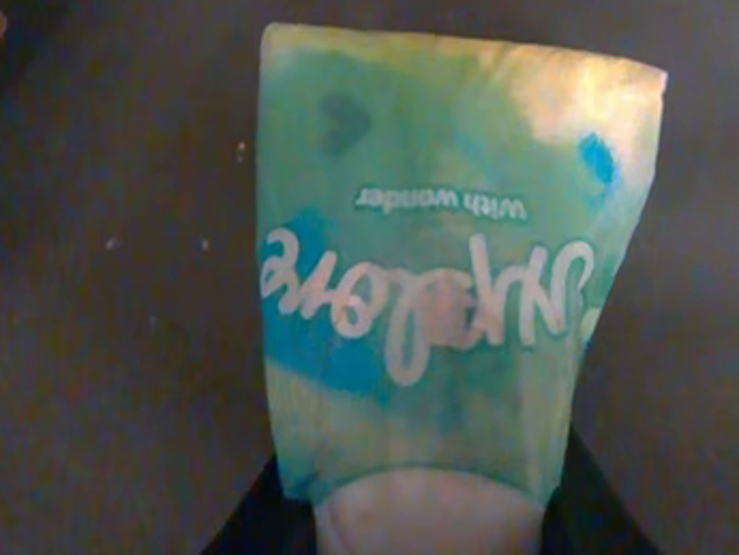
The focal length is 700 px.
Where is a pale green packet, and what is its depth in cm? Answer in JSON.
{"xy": [457, 151], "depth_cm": 6.9}
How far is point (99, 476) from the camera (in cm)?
9.6
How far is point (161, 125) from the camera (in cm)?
10.7
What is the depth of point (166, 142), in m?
0.107
